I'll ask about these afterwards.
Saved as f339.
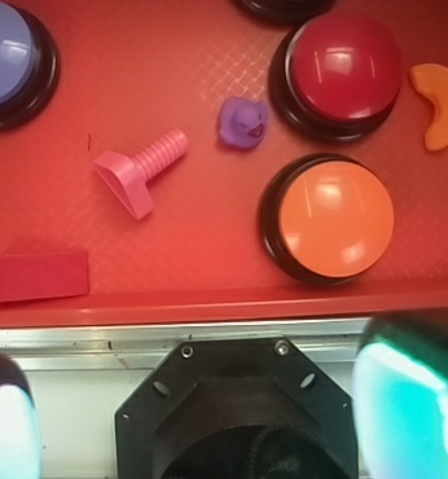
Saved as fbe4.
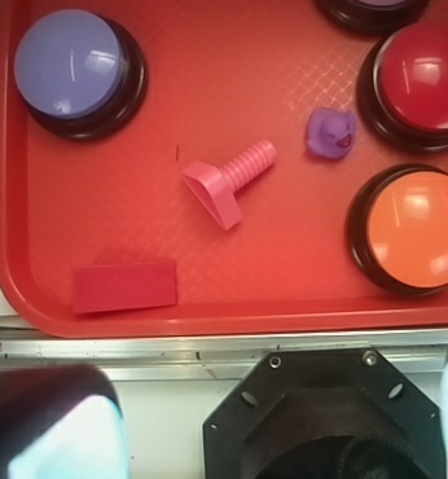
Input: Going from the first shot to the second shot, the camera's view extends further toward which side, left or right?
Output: left
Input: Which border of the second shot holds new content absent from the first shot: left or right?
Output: left
